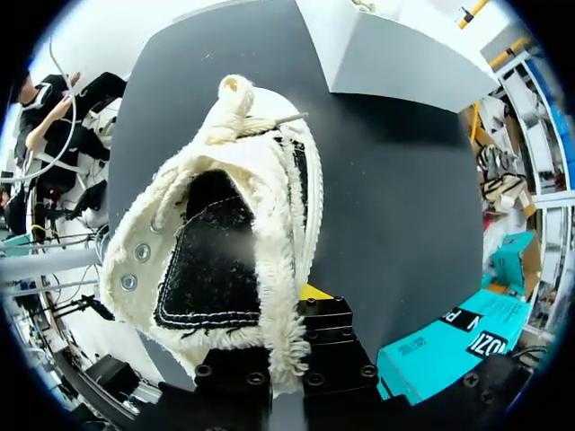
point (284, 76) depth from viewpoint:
222 mm
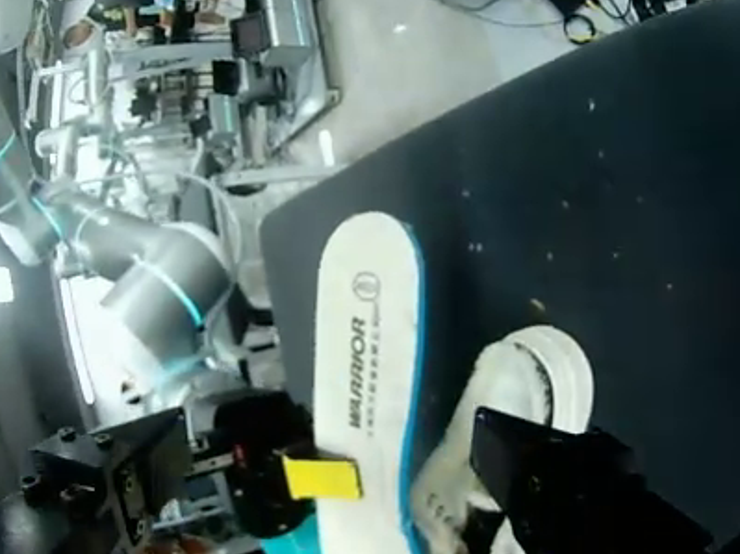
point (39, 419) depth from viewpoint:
3073 mm
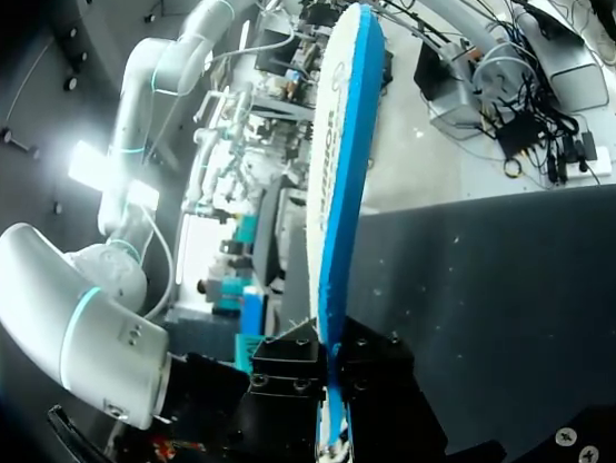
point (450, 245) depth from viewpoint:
200 mm
